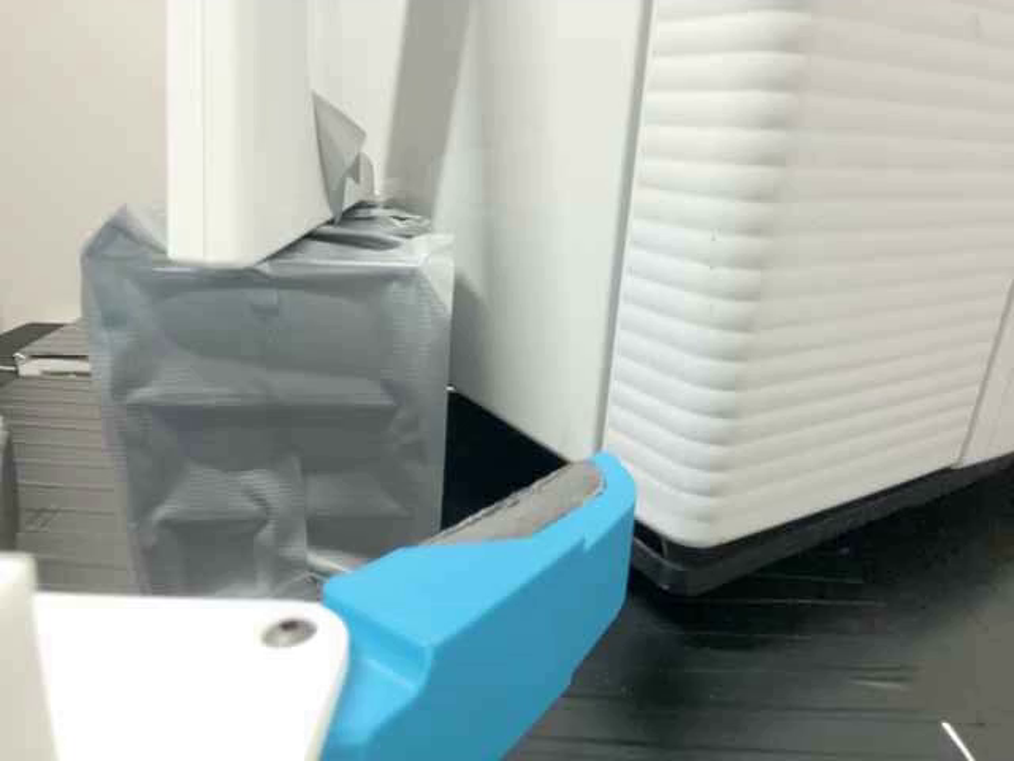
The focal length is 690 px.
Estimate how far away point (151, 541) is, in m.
0.203
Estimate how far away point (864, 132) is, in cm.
16.0
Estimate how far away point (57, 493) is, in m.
0.282
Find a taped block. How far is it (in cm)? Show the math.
Location: (287, 413)
Endpoints: (101, 407), (444, 402)
Size in the image = sqrt((444 - 101)^2 + (407 - 402)^2) = 343 px
Real size: about 9.1 cm
Distance = focal length * real size / size in the image = 690 * 9.1 / 343 = 18.3 cm
